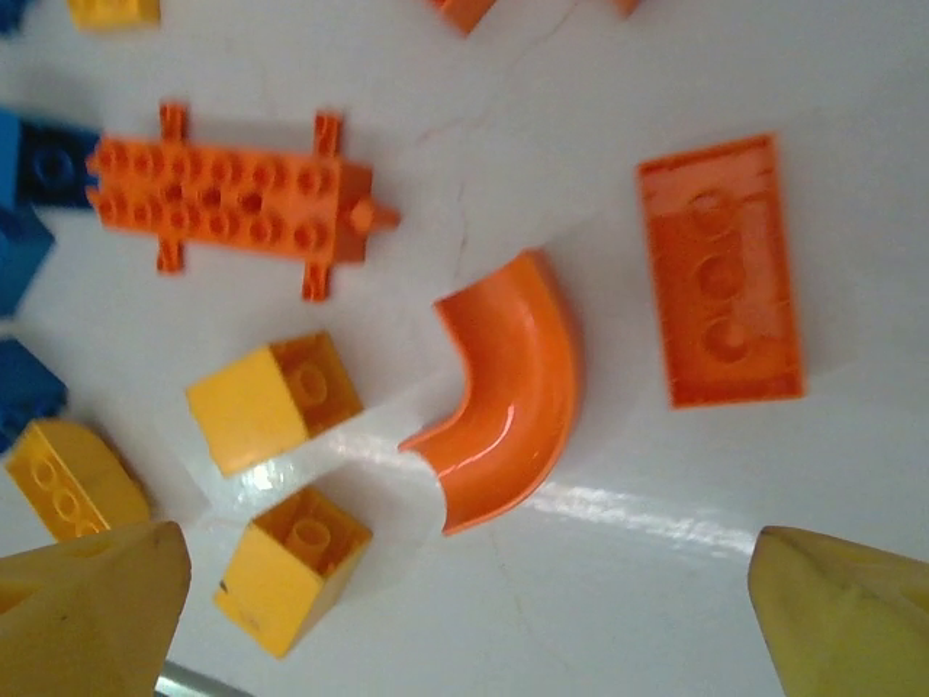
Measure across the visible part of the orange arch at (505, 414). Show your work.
Actual size ≈ 5.8 cm
Endpoints: (445, 299), (540, 482)
Size in the image = √((540 - 445)² + (482 - 299)²) = 206 px
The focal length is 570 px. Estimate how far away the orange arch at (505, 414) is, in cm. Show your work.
Distance from the camera = focal length × actual size / size in the image = 570 × 5.8 / 206 = 16.0 cm
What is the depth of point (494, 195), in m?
0.169
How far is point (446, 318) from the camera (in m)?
0.160
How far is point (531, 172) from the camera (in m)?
0.164
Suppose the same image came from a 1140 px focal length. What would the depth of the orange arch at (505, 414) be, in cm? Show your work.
Distance from the camera = focal length × actual size / size in the image = 1140 × 5.8 / 206 = 32.1 cm
